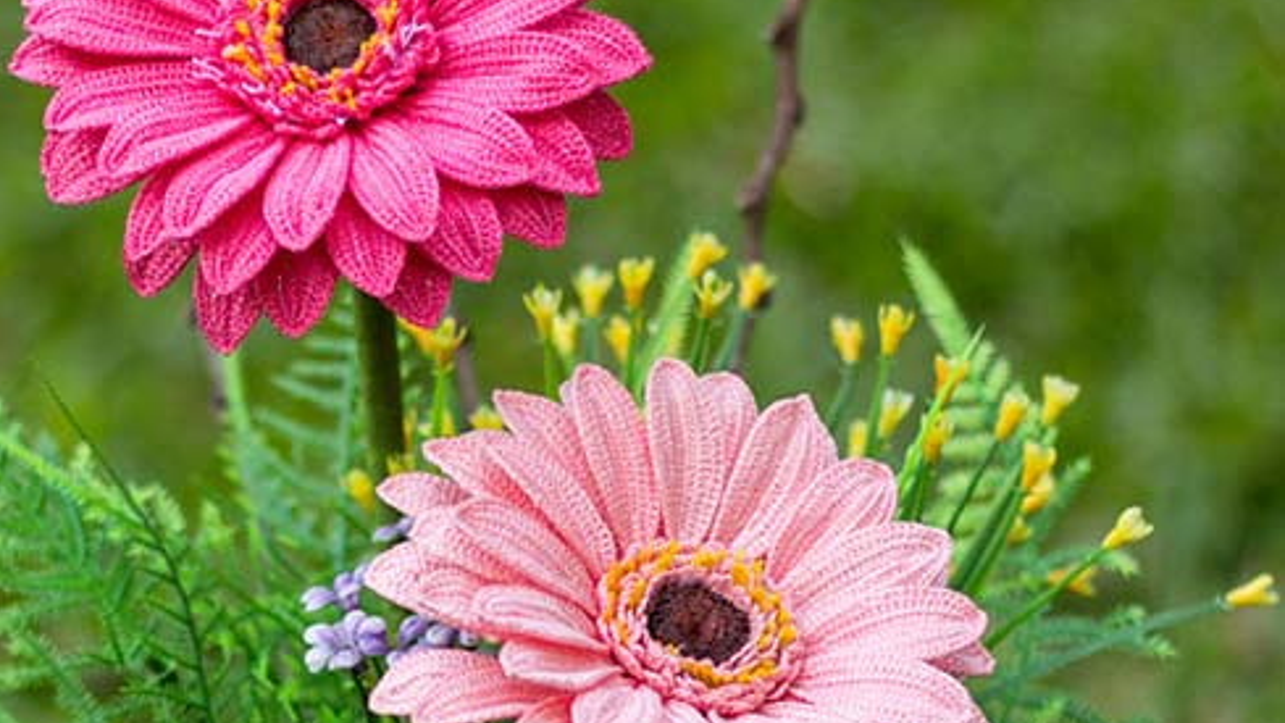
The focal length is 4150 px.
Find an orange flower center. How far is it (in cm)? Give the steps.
Location: (319, 35)
Edge pixels: (195, 67), (424, 9)
Size in the image = sqrt((424 - 195)**2 + (67 - 9)**2) = 236 px
Actual size ~ 4.6 cm
Depth = focal length * actual size / size in the image = 4150 * 4.6 / 236 = 80.9 cm
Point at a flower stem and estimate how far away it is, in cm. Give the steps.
Location: (379, 382)
Edge pixels: (369, 293), (384, 479)
Size in the image = sqrt((384 - 369)**2 + (479 - 293)**2) = 187 px
Actual size ~ 3.8 cm
Depth = focal length * actual size / size in the image = 4150 * 3.8 / 187 = 84.3 cm
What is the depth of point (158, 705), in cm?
86.8
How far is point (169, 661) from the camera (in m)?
0.874
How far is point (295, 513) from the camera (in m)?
0.944
